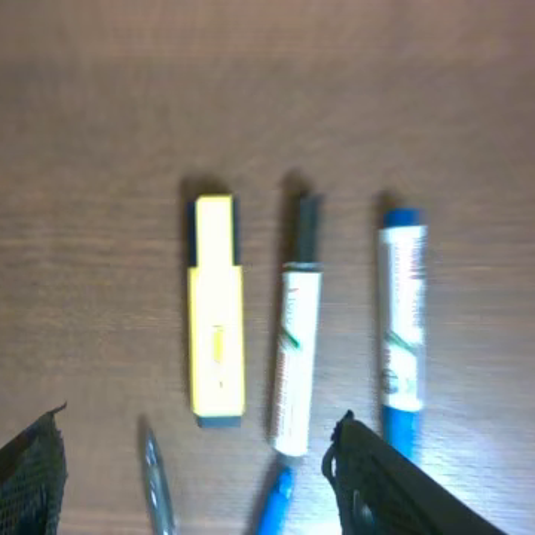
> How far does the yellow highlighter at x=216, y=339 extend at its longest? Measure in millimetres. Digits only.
118
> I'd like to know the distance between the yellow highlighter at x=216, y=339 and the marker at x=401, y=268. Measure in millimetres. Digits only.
99
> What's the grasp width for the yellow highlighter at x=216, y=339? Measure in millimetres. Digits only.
26
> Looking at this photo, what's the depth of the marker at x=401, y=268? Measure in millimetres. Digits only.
239
